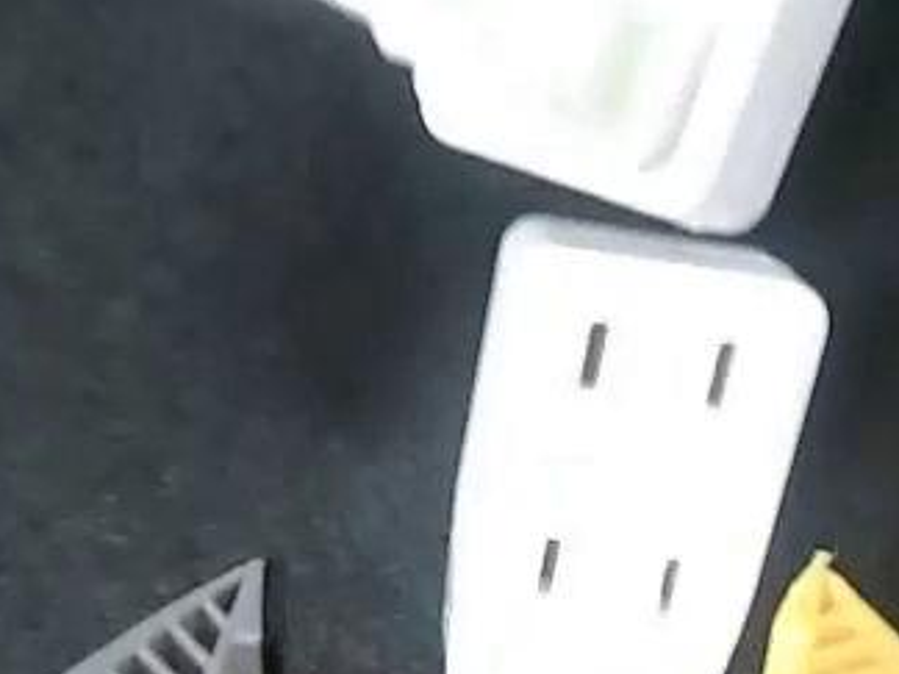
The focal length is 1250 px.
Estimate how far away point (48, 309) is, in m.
0.130
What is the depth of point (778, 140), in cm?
10.4
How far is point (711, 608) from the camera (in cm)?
11.9
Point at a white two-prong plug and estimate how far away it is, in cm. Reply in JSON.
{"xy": [645, 373], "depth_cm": 11.3}
